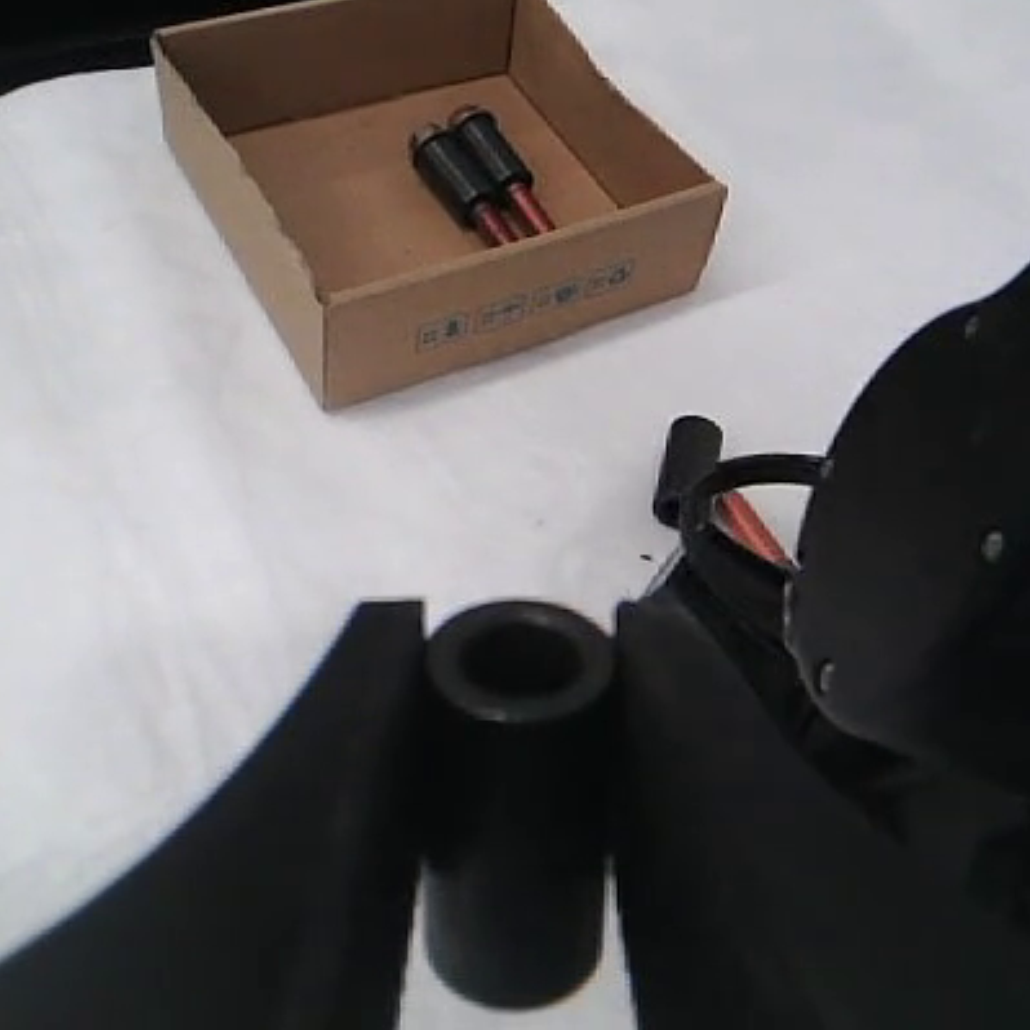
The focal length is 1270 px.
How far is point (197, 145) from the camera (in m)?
0.444
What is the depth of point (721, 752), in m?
0.088
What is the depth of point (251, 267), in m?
0.428
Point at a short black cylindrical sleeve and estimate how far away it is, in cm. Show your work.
Position in the image: (520, 827)
Edge pixels: (427, 805), (608, 807)
Apparent size = √((608 - 427)² + (807 - 805)²) = 181 px
Actual size ≈ 1.5 cm
Depth = focal length · actual size / apparent size = 1270 · 1.5 / 181 = 10.5 cm
